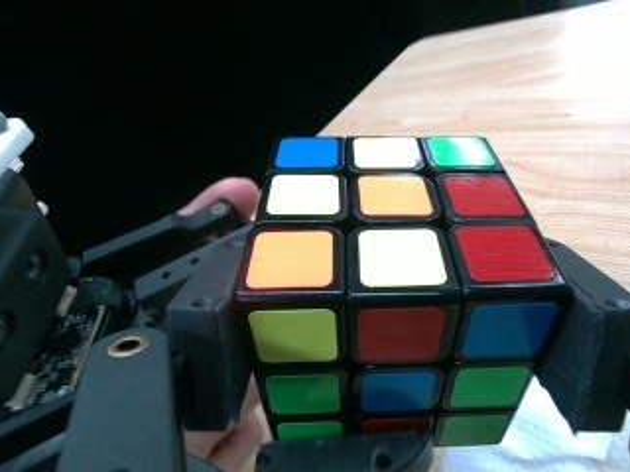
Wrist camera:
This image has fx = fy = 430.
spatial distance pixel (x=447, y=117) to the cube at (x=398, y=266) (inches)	14.7
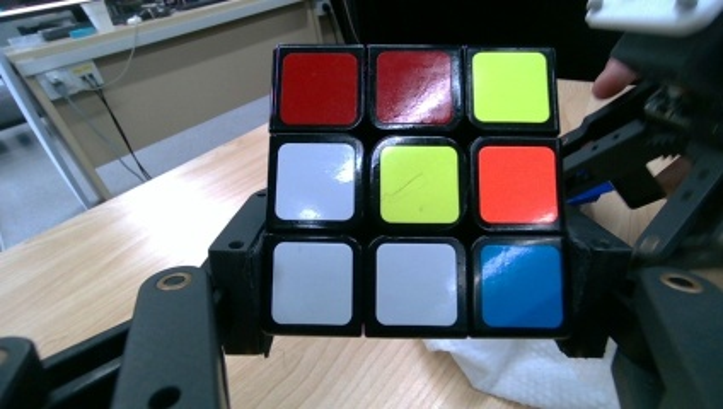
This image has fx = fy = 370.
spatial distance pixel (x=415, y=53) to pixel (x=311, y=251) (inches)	2.0
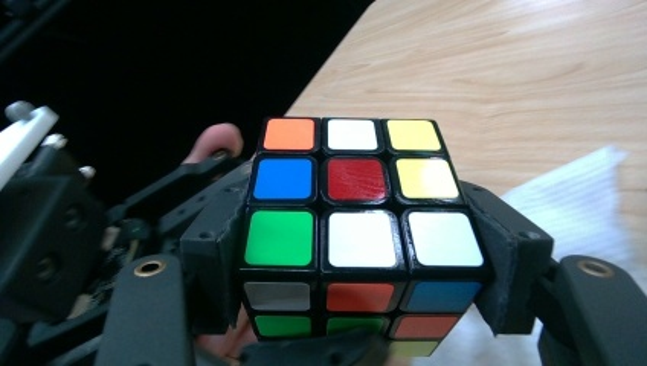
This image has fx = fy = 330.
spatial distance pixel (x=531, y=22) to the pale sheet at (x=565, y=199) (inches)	7.5
